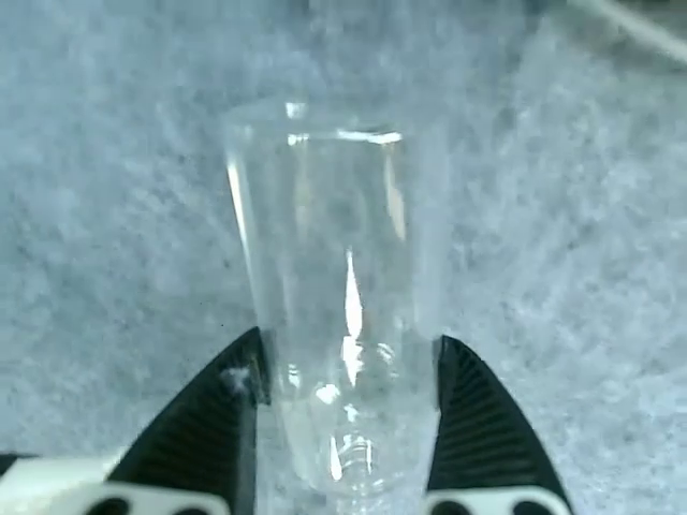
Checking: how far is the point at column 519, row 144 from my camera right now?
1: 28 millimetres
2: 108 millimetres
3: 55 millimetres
2
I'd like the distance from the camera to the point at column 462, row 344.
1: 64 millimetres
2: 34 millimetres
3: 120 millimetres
3
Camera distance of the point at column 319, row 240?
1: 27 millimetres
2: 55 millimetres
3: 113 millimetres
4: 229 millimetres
3
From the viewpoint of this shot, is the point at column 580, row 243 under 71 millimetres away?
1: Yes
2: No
2
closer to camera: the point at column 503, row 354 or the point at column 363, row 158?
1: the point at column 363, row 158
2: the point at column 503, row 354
1
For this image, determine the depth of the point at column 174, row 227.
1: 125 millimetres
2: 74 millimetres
1
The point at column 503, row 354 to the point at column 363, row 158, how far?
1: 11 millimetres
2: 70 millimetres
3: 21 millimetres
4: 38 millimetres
2
